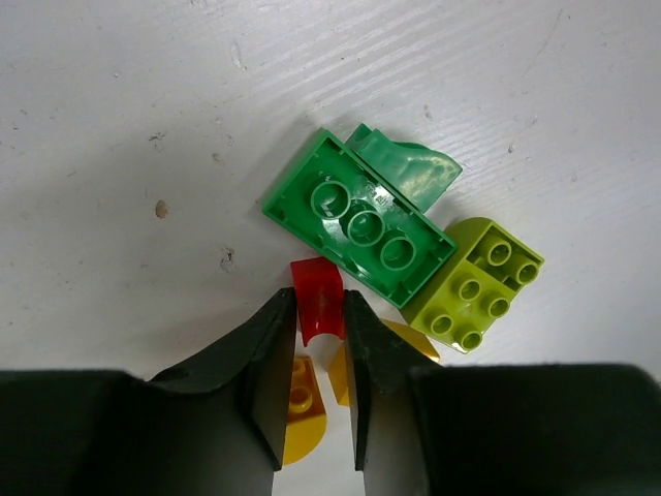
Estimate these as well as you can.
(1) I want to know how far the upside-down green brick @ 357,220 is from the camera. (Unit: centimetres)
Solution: 13.4 cm
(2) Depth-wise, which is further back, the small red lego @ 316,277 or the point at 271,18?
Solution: The small red lego @ 316,277
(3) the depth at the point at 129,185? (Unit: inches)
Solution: 4.8 in
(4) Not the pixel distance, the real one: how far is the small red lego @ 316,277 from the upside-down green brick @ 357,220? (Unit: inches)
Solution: 0.9 in
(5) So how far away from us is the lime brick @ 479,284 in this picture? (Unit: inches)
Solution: 5.5 in
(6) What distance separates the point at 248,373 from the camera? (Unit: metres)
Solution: 0.076 m
